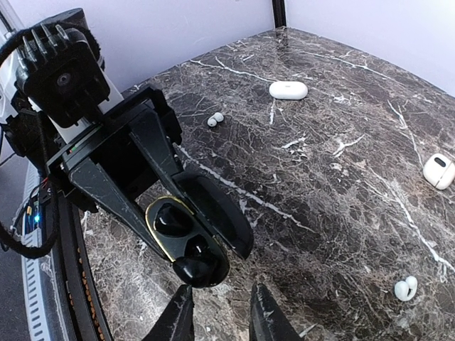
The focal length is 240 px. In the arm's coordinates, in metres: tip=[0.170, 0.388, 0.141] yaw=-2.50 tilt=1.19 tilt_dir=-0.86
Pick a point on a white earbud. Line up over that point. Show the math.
White earbud: pixel (405, 288)
Going straight down, the gripper lands at: (246, 325)
Error right in the image ≈ 0.155 m
Error up in the image ≈ 0.005 m
Image right, in the arm's axes = (cos(yaw), sin(yaw)) = (cos(-2.50), sin(-2.50)) = (-0.801, -0.598)
Image up, in the arm's axes = (-sin(yaw), cos(yaw)) = (0.598, -0.801)
Move = error right × image right + error up × image up = 0.155 × (-0.801, -0.598) + 0.005 × (0.598, -0.801) = (-0.121, -0.097) m
Goal = tip + move = (0.170, 0.388) + (-0.121, -0.097) = (0.049, 0.291) m
Length of the move = √((-0.121)² + (-0.097)²) = 0.155 m
Lined up before moving (within 0.02 m)? 0.155 ≥ 0.02, so no
